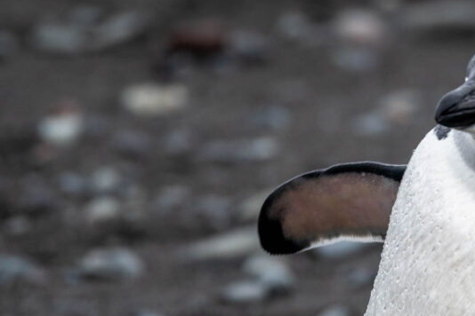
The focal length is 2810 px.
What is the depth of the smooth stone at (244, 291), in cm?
1207.0
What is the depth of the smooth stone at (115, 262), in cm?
1284.4
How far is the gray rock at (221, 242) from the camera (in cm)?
1310.2
